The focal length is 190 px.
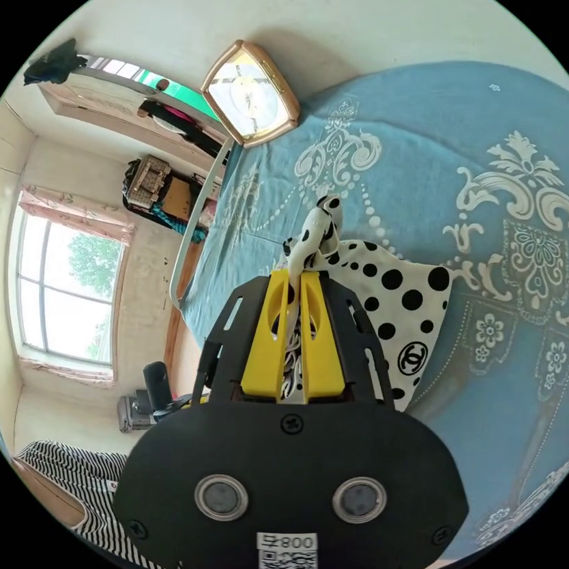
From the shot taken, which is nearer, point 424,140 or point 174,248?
point 424,140

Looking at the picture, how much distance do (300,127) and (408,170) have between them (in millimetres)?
454

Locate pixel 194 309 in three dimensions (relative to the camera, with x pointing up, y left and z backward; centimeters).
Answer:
(-11.5, 41.6, -82.5)

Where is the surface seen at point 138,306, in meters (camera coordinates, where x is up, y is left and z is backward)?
(-0.389, 2.458, -2.694)

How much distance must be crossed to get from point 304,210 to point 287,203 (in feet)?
0.255

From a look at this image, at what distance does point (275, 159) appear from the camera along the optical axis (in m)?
0.590

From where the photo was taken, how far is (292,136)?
545mm

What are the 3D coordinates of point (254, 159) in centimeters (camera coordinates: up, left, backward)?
(52.7, 13.2, -70.4)

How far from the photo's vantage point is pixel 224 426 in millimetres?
45

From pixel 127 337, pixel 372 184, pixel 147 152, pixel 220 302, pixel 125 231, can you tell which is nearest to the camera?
pixel 372 184

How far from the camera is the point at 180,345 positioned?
321.8 centimetres

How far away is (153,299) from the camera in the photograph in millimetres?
2843

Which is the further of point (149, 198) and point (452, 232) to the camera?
point (149, 198)

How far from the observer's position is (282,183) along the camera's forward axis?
0.526 metres

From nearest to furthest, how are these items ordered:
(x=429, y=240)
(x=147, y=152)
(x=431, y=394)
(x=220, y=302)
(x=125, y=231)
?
(x=431, y=394) → (x=429, y=240) → (x=220, y=302) → (x=147, y=152) → (x=125, y=231)

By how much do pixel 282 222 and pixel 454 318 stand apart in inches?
17.17

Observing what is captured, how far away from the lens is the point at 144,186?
5.178ft

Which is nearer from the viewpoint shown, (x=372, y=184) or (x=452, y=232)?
(x=452, y=232)

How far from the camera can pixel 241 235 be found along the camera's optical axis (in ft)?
2.083

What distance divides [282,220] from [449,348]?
45.7cm

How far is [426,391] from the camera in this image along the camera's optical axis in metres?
0.192

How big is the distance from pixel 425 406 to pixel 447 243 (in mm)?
232

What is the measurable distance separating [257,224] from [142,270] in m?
2.961
